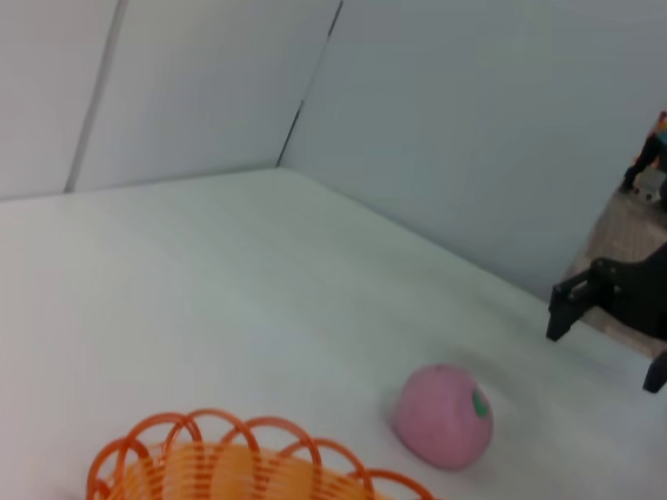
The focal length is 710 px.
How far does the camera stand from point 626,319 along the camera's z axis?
0.506 metres

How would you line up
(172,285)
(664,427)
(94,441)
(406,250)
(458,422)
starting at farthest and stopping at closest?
1. (406,250)
2. (664,427)
3. (172,285)
4. (458,422)
5. (94,441)

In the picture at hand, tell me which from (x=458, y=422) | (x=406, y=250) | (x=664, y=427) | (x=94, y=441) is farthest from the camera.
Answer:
(x=406, y=250)

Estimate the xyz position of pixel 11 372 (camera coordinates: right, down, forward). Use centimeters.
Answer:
(-16.2, 6.2, 36.1)

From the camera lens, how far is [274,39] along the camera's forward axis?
738mm

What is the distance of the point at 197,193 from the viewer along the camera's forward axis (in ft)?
2.298

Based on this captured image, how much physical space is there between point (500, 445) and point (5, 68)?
1.348ft

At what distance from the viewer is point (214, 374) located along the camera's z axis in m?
0.430

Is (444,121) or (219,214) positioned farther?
(444,121)

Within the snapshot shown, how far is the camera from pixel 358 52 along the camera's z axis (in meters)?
0.845

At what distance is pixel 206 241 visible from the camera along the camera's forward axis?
1.977 ft

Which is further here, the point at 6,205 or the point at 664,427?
the point at 664,427

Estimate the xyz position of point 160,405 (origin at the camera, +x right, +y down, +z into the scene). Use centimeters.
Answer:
(-9.3, 8.4, 38.4)

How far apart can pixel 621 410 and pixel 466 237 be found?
29.1cm

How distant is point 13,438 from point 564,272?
65.9 cm

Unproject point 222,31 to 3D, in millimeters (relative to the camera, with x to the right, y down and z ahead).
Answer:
(-100, -198, 649)

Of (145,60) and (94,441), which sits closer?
(94,441)

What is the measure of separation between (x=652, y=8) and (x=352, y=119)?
1.104ft

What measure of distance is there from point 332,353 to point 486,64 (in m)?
0.435

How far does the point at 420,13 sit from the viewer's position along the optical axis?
0.810m

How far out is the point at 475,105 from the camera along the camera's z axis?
0.817 m

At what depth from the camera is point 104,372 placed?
390 millimetres

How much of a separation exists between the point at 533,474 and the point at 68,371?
0.299m
